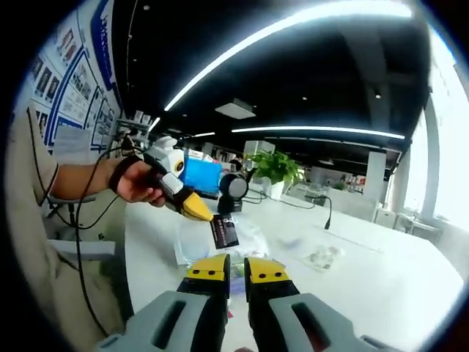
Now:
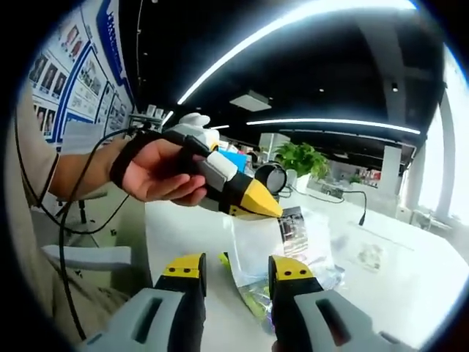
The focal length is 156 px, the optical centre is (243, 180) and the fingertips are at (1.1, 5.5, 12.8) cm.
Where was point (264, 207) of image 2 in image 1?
[197, 212]
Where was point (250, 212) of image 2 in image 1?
[191, 215]
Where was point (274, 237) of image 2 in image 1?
[209, 234]
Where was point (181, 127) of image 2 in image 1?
[153, 150]
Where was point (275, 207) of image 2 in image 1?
[206, 213]
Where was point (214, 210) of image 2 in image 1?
[174, 210]
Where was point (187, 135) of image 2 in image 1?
[156, 158]
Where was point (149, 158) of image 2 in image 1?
[132, 174]
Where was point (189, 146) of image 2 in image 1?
[155, 167]
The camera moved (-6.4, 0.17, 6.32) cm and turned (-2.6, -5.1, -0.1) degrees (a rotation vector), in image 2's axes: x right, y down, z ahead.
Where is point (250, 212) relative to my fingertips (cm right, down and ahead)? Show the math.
In image 1: (191, 215)
Lens distortion: too large to triangulate
Depth by eye ≈ 14.9 cm
Right of the camera = (x − centre x) × depth / focal length = (250 − 243) × 14.9 / 156 = 0.7 cm
Down from the camera = (y − centre y) × depth / focal length = (212 − 180) × 14.9 / 156 = 3.1 cm
From the fingertips = (right, down, depth) − fingertips = (0.7, 3.1, 14.9) − (1.1, 5.5, 12.8) = (-0.4, -2.4, 2.1) cm
Between the fingers? no
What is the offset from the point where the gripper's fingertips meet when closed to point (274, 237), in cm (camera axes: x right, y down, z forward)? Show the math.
In image 1: (209, 234)
Lens distortion: too large to triangulate
Depth by eye ≈ 14.4 cm
Right of the camera ≈ 3.0 cm
Down from the camera ≈ 5.6 cm
From the fingertips = (right, down, depth) − fingertips = (3.0, 5.6, 14.4) − (1.1, 5.5, 12.8) = (1.9, 0.1, 1.6) cm
Between the fingers? no
